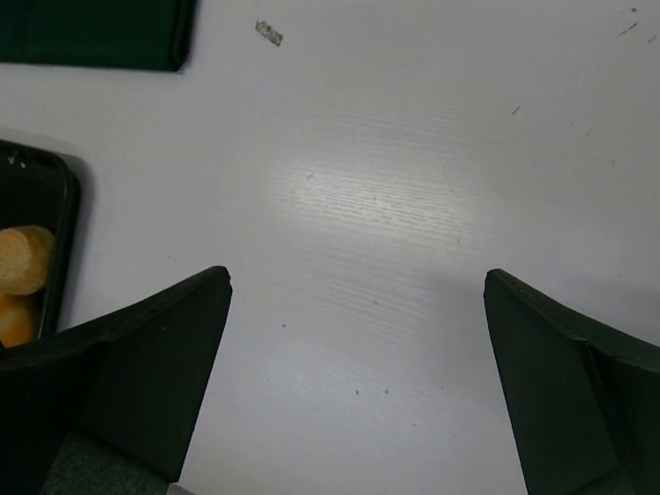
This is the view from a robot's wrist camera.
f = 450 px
How far in front of the tool tip does the round bread @ (26, 246) sit along the gripper's axis, ignoring sideways offset?
0.154m

Is the black rectangular tray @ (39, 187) right of the gripper or left of it?
left

Is the black rectangular tray still farther away than 0.44m along the line the tool tip is pointing? Return a boolean.
false

Tell me which way, left or right, the TCP should go for the round bread @ (26, 246).
left

